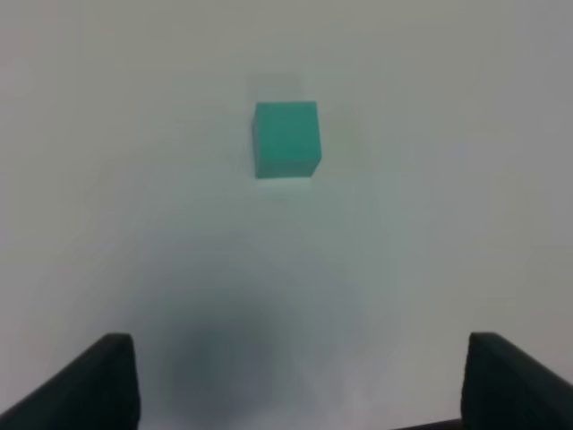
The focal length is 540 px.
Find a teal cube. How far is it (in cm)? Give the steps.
Pixel: (286, 139)
Endpoints: (285, 102), (287, 180)
Size in the image = √((287 − 285)² + (180 − 102)²) = 78 px
Actual size ≈ 5.3 cm
Distance from the camera = focal length × actual size / size in the image = 540 × 5.3 / 78 = 36.7 cm
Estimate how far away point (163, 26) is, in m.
0.386
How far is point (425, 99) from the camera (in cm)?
40.1
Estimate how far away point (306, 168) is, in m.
0.354
